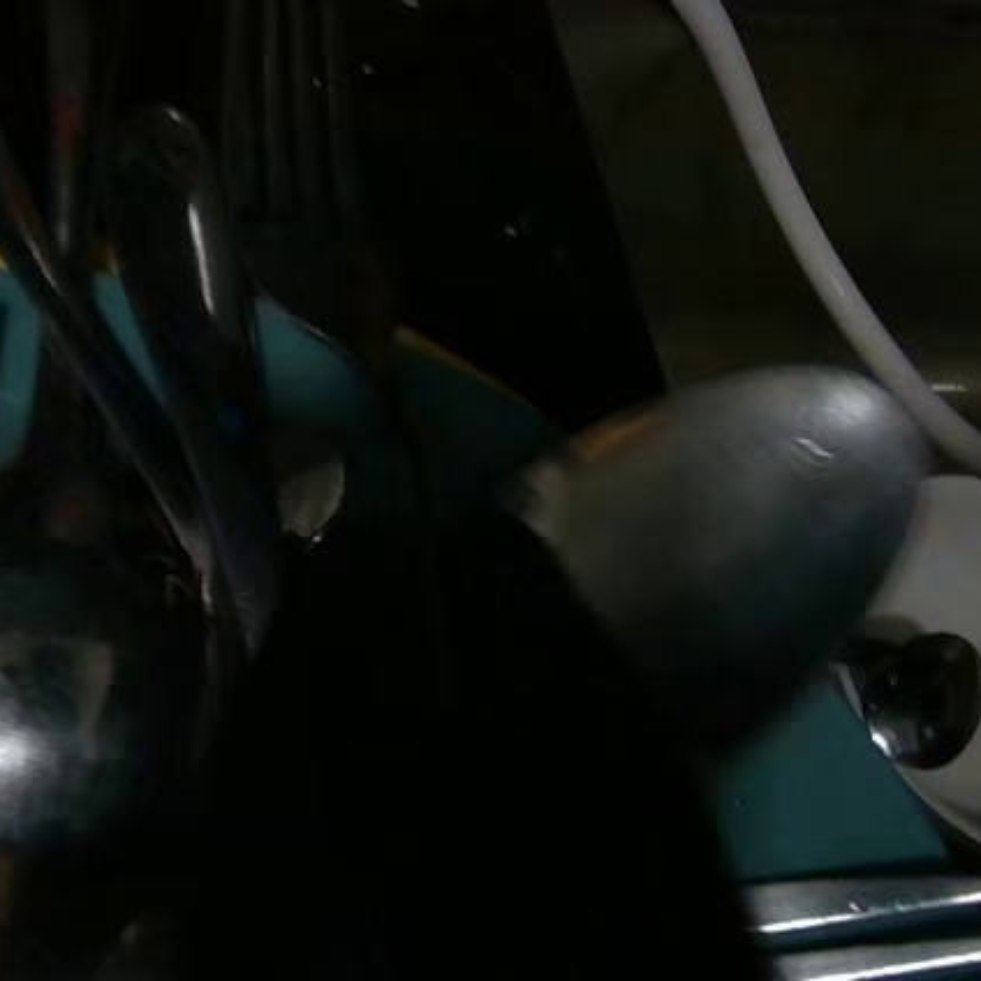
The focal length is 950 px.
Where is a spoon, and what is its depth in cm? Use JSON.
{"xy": [725, 524], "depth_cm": 10.3}
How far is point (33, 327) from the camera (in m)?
0.135
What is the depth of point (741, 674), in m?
0.100
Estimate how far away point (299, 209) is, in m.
0.151
